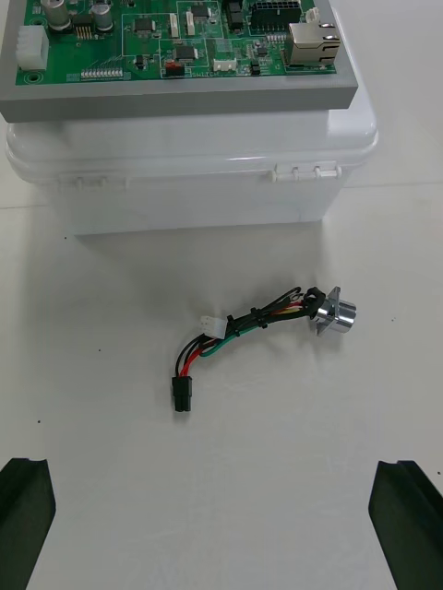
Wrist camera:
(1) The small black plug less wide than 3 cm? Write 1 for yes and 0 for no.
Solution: 1
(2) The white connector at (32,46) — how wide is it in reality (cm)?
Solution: 1.7
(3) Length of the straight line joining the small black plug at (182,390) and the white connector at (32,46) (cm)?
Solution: 23.1
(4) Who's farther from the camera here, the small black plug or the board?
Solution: small black plug
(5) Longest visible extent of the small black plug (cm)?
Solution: 2.5
